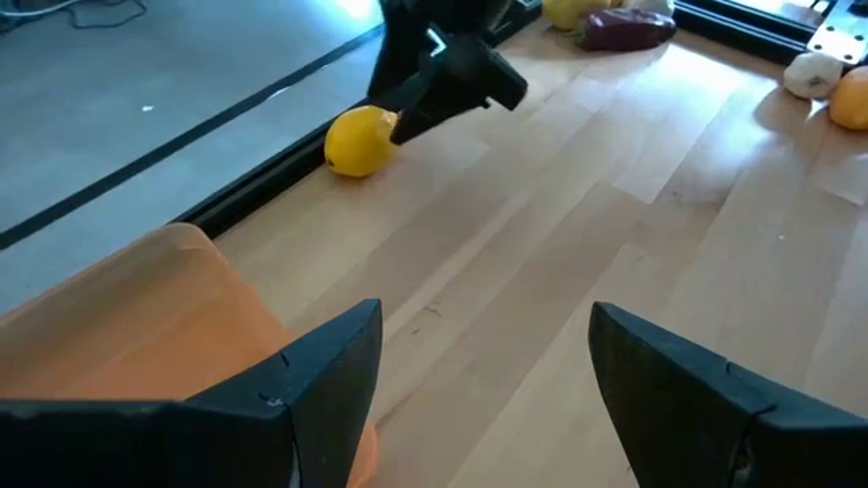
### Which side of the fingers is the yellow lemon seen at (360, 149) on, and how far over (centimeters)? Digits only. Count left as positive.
+7.3

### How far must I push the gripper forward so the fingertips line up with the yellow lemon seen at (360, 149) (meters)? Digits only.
0.258

